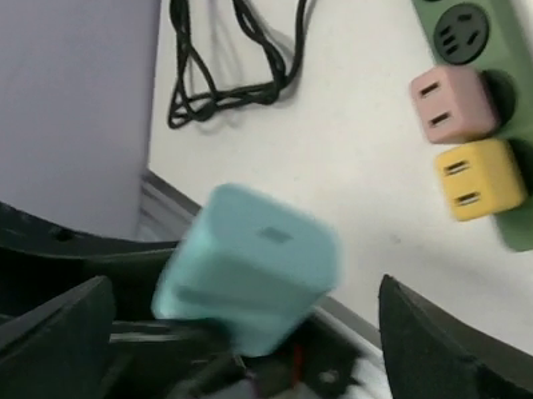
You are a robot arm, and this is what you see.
Q1. If a robot mixed up left and right and fetched what it thought was the right one of the yellow plug at (478,172) and the teal plug at (255,260) in this image, which would it bring, the teal plug at (255,260) or the yellow plug at (478,172)?
A1. The teal plug.

Q2. Seen from the camera, would moving leftward make the gripper's sideways miss of the yellow plug at (478,172) worse?
A2. Yes.

Q3. Explaining to a person looking back at the camera: is the green power strip on their left or right relative to the teal plug at (255,260)?
A3. Left.

Q4. If the image were flipped top to bottom before planning, on which side, left or right, would the green power strip appear?
A4. Right.

